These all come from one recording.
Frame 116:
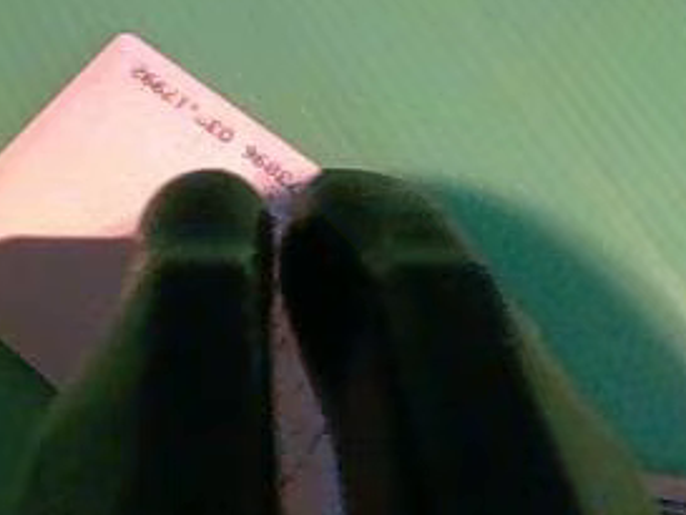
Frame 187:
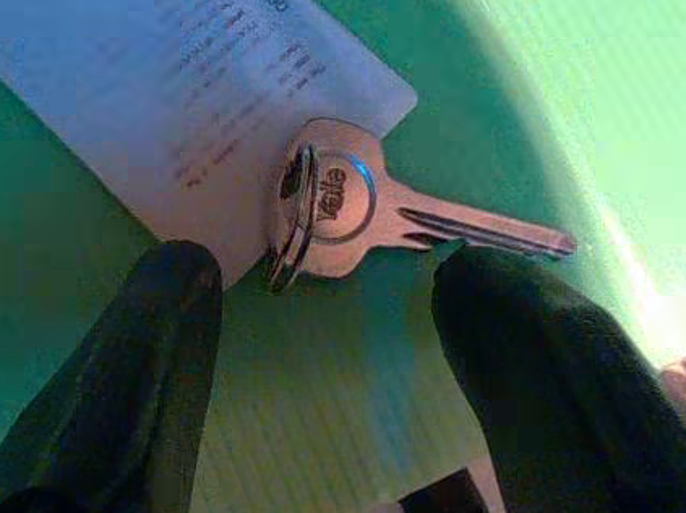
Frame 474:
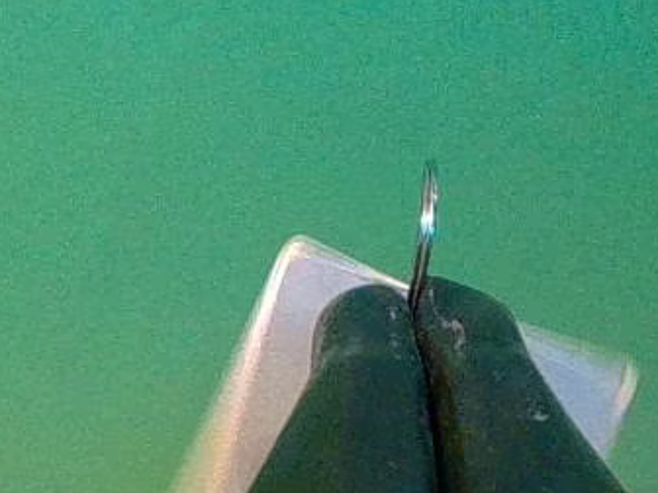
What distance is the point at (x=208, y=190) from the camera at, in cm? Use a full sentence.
From the lens, the point at (x=208, y=190) is about 21.3 centimetres away.

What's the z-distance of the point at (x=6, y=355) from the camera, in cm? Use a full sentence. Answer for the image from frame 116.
Judging by eye, the point at (x=6, y=355) is 12.8 centimetres from the camera.

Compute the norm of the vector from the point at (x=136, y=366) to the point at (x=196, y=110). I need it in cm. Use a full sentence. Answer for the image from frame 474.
Measured in 3D, the distance from the point at (x=136, y=366) to the point at (x=196, y=110) is 7.5 centimetres.

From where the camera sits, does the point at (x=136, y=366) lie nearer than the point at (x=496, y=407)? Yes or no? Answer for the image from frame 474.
No.

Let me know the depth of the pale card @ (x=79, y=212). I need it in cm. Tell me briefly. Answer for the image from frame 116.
The pale card @ (x=79, y=212) is at a depth of 13.3 centimetres.

